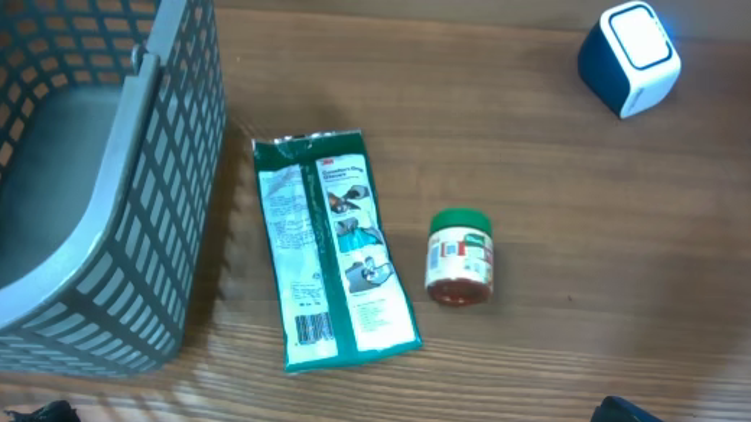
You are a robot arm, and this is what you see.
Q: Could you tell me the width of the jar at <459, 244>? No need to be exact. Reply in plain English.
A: The jar at <459, 244> measures 63 mm across.
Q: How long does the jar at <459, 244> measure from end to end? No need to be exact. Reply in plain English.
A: The length of the jar at <459, 244> is about 99 mm.
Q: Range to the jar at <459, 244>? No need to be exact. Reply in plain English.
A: The jar at <459, 244> is at a depth of 459 mm.
